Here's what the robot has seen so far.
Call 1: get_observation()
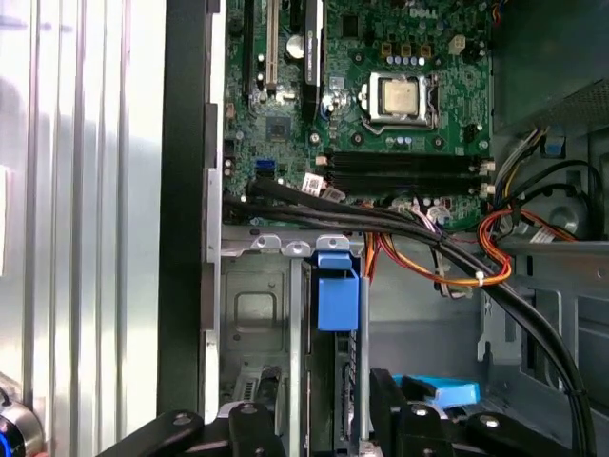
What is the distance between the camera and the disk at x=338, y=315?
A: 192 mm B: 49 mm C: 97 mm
A
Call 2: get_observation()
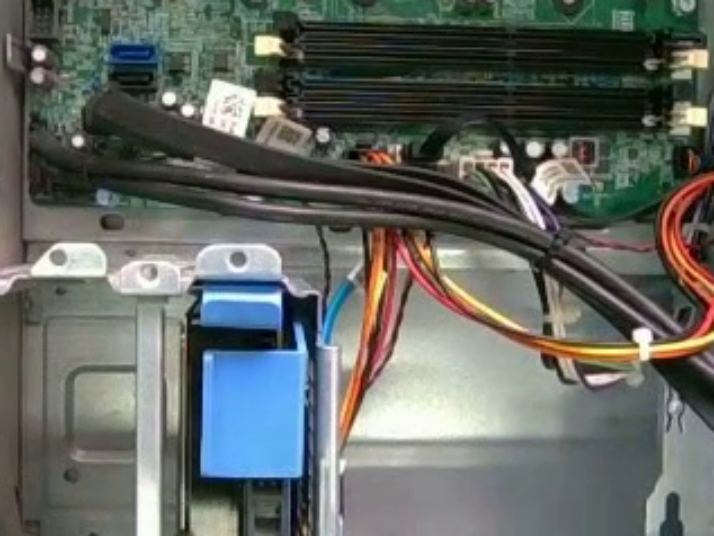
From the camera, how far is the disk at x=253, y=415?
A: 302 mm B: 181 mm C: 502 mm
B
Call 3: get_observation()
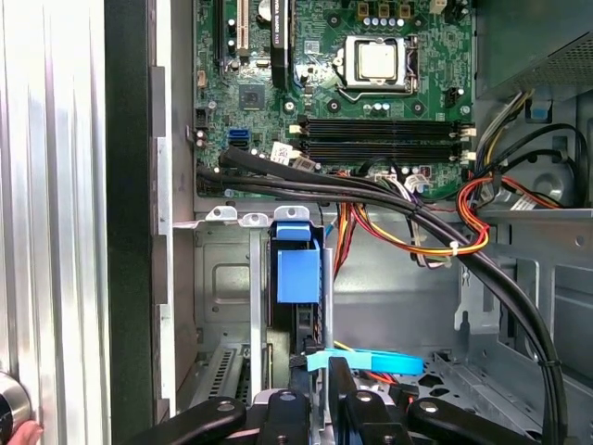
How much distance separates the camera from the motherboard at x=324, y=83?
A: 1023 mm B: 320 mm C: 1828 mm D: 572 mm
B
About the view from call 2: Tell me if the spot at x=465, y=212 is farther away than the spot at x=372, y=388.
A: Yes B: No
B
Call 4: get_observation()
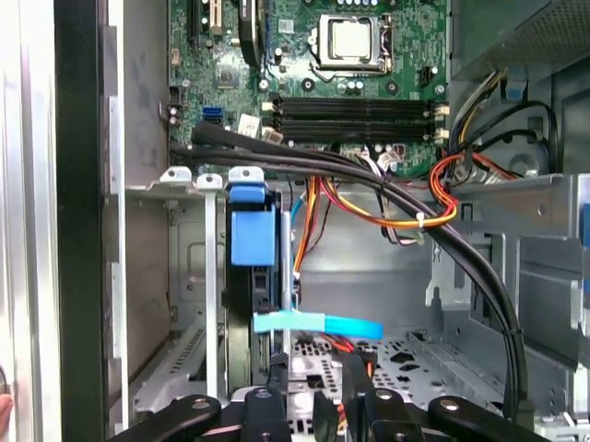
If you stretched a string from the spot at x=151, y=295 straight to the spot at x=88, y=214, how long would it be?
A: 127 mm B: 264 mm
A
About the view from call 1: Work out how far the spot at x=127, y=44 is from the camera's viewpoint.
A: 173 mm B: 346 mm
B
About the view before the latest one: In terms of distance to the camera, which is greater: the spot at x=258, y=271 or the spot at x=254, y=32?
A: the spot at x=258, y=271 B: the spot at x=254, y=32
B
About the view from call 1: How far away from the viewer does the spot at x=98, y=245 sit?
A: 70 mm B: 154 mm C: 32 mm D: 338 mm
D
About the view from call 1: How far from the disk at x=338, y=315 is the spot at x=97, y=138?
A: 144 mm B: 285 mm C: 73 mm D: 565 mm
B
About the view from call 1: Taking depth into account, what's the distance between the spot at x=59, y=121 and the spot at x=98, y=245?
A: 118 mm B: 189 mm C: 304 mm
A
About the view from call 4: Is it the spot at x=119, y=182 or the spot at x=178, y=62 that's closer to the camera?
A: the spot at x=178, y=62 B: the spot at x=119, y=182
B
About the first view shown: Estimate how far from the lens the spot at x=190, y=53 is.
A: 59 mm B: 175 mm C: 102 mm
B
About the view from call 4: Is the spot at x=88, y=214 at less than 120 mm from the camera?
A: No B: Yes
A
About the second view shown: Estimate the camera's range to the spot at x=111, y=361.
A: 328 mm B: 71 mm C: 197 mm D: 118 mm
A
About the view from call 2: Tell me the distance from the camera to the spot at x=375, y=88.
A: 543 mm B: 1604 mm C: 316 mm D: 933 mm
C
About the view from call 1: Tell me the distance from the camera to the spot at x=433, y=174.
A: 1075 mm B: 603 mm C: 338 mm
C
